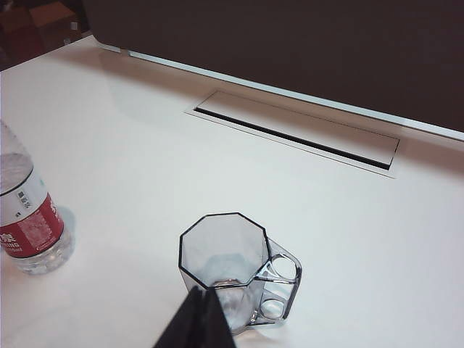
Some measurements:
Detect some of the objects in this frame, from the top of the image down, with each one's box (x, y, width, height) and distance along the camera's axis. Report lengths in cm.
- plastic water bottle: [0, 121, 74, 153], 33.6 cm
- clear plastic mug: [179, 212, 123, 122], 27.0 cm

